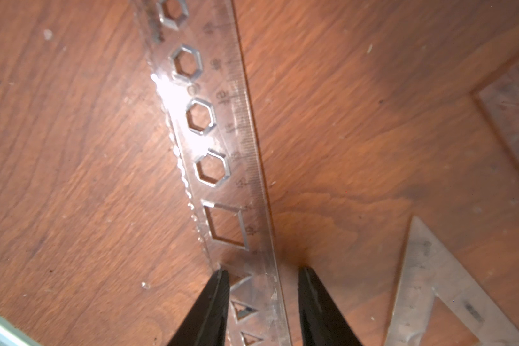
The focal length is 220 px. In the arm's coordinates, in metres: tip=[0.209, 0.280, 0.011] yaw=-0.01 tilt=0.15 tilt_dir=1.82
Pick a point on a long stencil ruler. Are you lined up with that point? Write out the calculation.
Long stencil ruler: pixel (182, 3)
Going straight down, the gripper lands at: (269, 280)
Gap right in the picture ≈ -0.028 m
Gap up in the picture ≈ 0.100 m
Picture right, in the arm's axes = (cos(yaw), sin(yaw)) = (cos(-0.01), sin(-0.01)) = (1.000, -0.010)
Picture up, in the arm's axes = (-sin(yaw), cos(yaw)) = (0.010, 1.000)
Move = gap right × picture right + gap up × picture up = -0.028 × (1.000, -0.010) + 0.100 × (0.010, 1.000) = (-0.027, 0.100) m
Target = tip + move = (0.209, 0.280) + (-0.027, 0.100) = (0.182, 0.380) m
Distance to move = √((-0.027)² + 0.100²) = 0.104 m
Lined up (within 0.02 m)? 0.104 ≥ 0.02, so no
